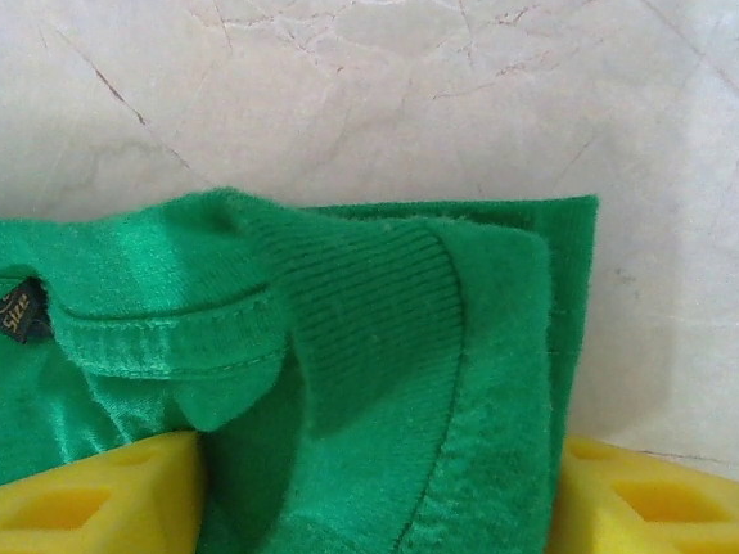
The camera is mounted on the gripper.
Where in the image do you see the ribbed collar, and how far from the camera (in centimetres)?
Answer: (382, 294), 6 centimetres
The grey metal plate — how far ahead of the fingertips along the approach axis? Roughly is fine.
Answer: Grey metal plate not found
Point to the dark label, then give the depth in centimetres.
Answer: (17, 311), 11 centimetres
